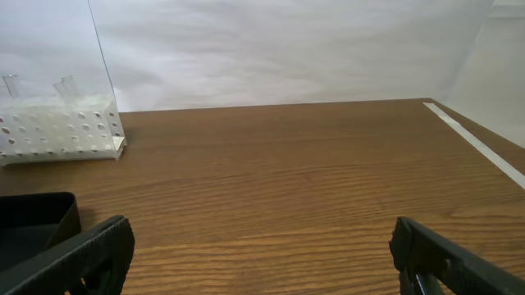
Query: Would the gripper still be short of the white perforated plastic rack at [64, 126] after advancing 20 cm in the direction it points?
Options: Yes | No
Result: Yes
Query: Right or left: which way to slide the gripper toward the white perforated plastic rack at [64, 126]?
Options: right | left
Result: left
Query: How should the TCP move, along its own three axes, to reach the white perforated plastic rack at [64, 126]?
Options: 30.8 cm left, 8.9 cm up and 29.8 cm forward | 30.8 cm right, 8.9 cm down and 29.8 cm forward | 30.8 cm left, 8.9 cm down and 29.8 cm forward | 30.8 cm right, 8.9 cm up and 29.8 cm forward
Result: 30.8 cm left, 8.9 cm down and 29.8 cm forward
